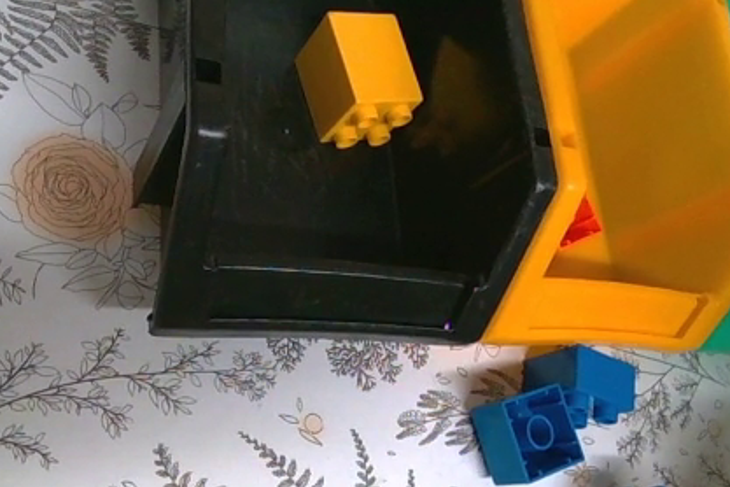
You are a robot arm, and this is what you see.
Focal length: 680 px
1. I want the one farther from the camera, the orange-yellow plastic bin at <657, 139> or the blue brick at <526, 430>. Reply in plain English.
I think the orange-yellow plastic bin.
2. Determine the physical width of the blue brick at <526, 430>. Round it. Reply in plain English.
Approximately 4 cm.
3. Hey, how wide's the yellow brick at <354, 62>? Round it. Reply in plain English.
Probably around 4 cm.
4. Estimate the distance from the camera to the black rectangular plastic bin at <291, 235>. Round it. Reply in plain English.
That's 26 cm.
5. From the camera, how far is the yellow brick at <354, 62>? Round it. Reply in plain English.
It's 25 cm away.
